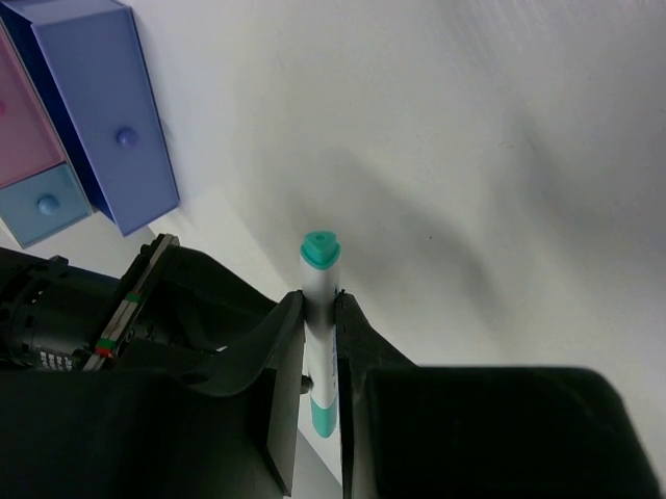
(1) Which of these is closer to the viewer: the spot at pixel (56,145) or the spot at pixel (435,320)? Return JSON.
Solution: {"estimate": "spot at pixel (435,320)"}
(2) Would you say the spot at pixel (649,266) or the spot at pixel (520,251) is farther from the camera? Return JSON.
Solution: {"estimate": "spot at pixel (520,251)"}
(3) Distance from the spot at pixel (316,34) to the spot at pixel (435,320) in mm? No need to be exact. Return JSON.
Solution: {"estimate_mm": 205}
